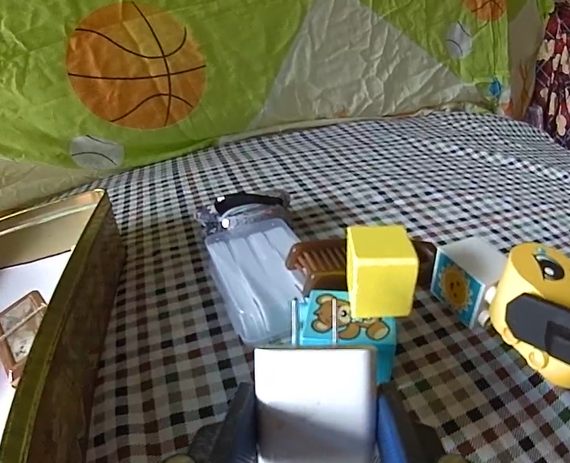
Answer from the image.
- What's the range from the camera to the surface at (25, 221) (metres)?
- 0.257 m
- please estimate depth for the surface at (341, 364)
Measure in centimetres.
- 10.1 cm
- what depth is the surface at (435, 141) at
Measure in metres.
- 0.444 m
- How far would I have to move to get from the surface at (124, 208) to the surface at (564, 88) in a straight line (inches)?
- 32.7 in
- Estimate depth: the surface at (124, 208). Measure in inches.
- 13.8 in
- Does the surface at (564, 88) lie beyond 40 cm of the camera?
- yes
